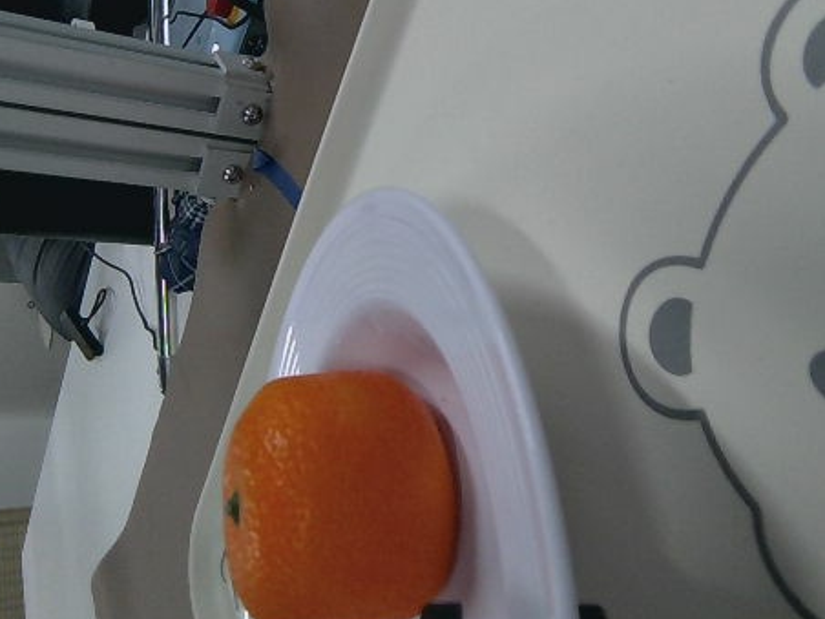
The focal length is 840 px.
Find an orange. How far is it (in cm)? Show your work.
Position in the image: (338, 470)
Edges: (225, 502), (457, 502)
Size in pixels = 457 − 225 = 232 px
Actual size ≈ 5.5 cm
Distance from the camera = focal length × actual size ÷ size in pixels = 840 × 5.5 ÷ 232 = 19.9 cm
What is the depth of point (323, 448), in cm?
19.6
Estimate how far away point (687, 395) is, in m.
0.184
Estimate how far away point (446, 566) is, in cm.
20.1
